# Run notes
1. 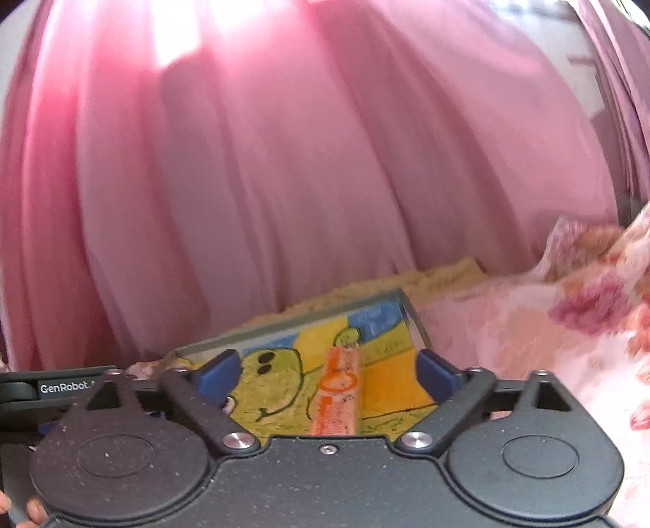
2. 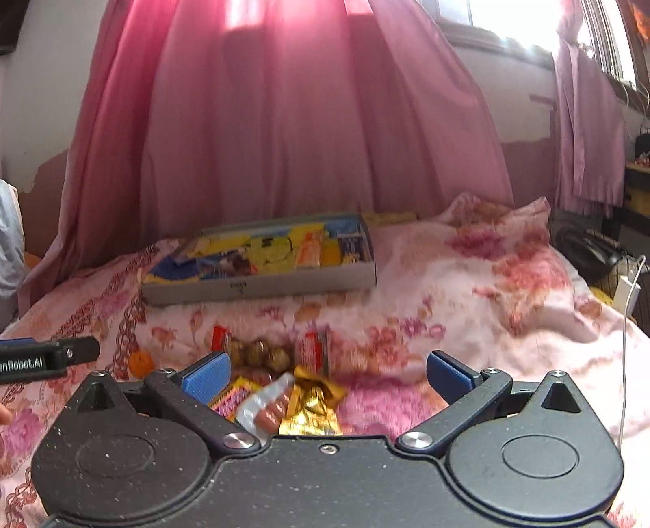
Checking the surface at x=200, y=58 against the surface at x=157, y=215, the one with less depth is the surface at x=200, y=58.
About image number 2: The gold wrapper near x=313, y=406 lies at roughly 29.9 cm from the camera.
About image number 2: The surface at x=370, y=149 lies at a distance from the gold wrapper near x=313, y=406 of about 58.0 cm.
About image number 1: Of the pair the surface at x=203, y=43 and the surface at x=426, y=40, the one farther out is the surface at x=203, y=43.
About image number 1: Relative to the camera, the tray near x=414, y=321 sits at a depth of 31.1 cm.
